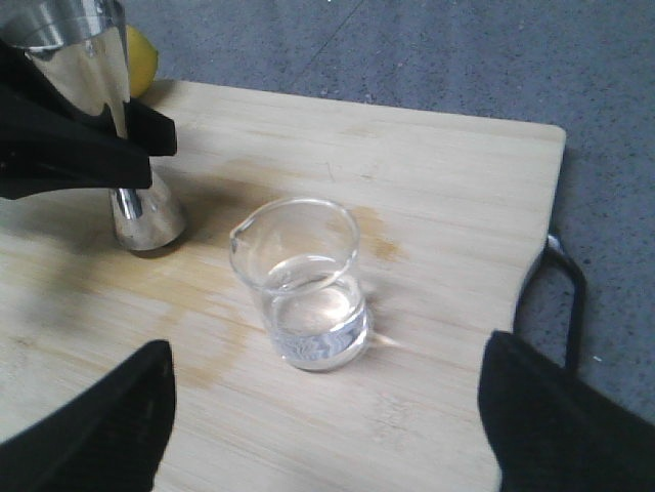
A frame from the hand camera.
If you push the jigger toward the centre of the photo, on which side of it are you, right or left? -> left
If you were aiming the camera, would you swing it left or right to put the jigger dead centre? -> left
In the camera view, which side of the lemon, right or left, faces toward the gripper? -> right
